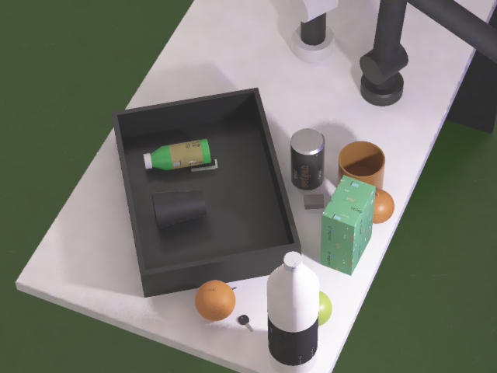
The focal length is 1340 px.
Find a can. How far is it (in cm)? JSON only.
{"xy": [307, 158], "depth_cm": 255.0}
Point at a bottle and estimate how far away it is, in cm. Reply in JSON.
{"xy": [178, 155], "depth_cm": 263.9}
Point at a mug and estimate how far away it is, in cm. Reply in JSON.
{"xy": [362, 163], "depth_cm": 265.7}
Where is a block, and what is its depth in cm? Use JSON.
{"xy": [314, 201], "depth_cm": 260.2}
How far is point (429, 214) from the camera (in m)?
3.457
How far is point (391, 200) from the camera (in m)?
2.553
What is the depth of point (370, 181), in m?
2.564
